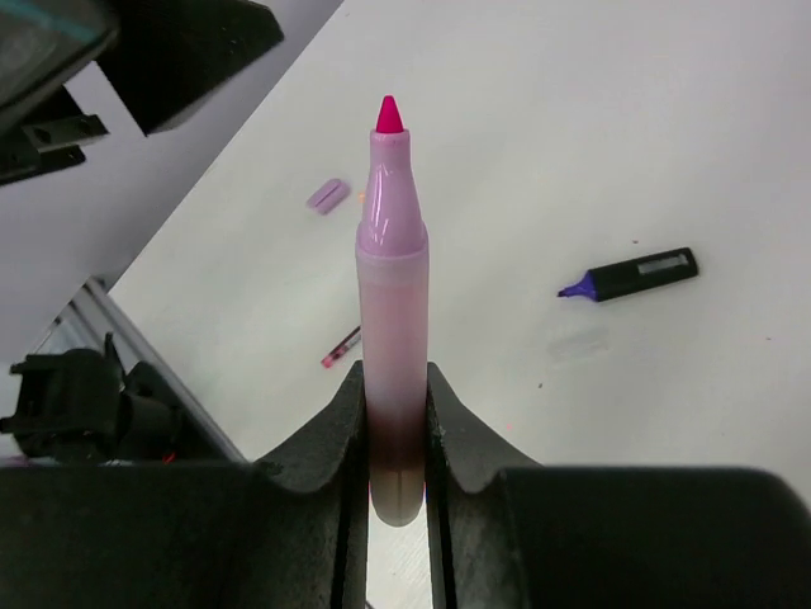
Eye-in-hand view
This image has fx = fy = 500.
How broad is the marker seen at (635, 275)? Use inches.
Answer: 1 in.
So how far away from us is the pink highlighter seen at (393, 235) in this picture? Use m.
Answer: 0.09 m.
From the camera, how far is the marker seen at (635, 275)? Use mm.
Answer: 366 mm.
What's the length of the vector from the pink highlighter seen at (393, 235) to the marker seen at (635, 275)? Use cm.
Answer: 33 cm.
